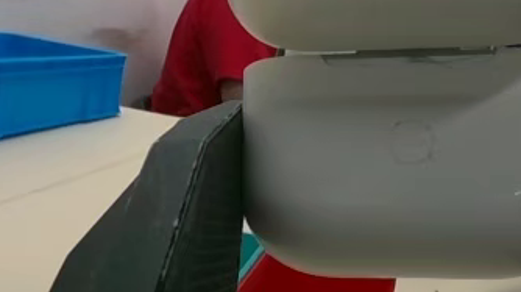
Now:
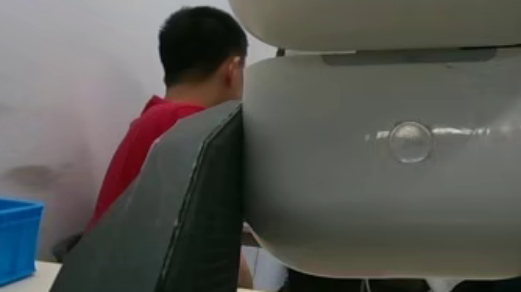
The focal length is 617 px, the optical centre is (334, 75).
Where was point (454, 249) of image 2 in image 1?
on the gripper
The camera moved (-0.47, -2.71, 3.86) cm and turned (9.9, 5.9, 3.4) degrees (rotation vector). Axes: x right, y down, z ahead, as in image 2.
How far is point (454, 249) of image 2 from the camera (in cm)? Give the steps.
Same point in image 1: it moves with the camera, so can't triangulate
Depth ≈ 8.2 cm
